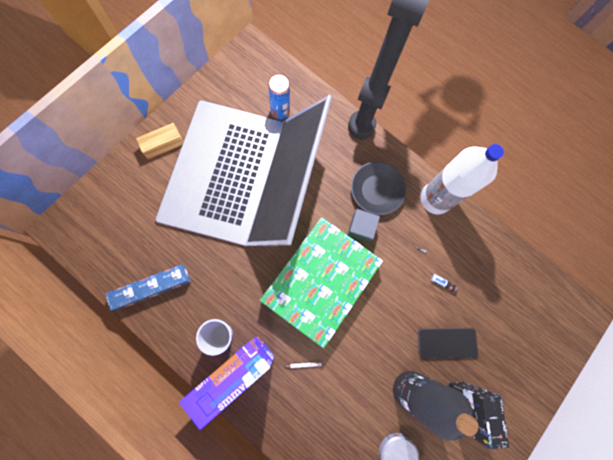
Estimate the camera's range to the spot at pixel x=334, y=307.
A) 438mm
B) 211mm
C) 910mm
C)
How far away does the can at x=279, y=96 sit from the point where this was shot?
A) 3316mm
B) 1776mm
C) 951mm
C)
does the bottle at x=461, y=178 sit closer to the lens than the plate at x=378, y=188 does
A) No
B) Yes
B)
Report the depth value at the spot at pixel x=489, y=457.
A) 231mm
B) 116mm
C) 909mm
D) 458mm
C)
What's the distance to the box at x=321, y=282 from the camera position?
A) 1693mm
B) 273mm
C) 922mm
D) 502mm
C)
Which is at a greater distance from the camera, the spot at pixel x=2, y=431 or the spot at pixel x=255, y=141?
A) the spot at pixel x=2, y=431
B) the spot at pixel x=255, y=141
A)
